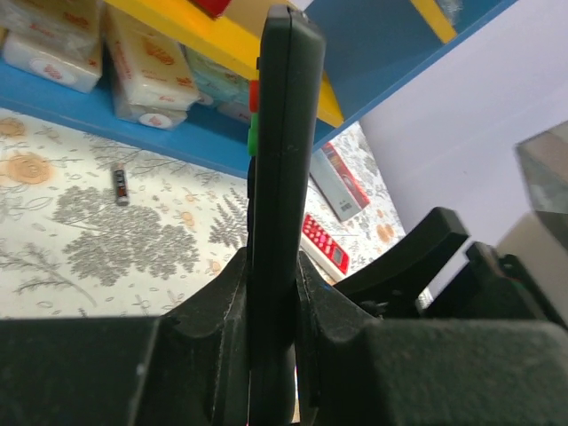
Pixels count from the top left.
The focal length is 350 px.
- Which is nearest the camera out of point (x=151, y=222) and point (x=421, y=129)?
- point (x=151, y=222)
- Straight-line distance, point (x=235, y=372) to point (x=485, y=44)?
- 0.89 m
- How far from the camera would you say point (x=292, y=249) is?
- 0.09 m
